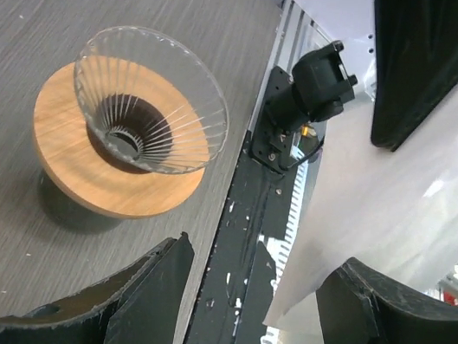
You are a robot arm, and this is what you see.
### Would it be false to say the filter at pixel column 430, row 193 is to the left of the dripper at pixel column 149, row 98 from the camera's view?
yes

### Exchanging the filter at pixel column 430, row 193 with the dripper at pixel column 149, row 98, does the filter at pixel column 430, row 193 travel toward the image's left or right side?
left

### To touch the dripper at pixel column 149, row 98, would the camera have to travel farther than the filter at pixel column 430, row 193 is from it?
yes

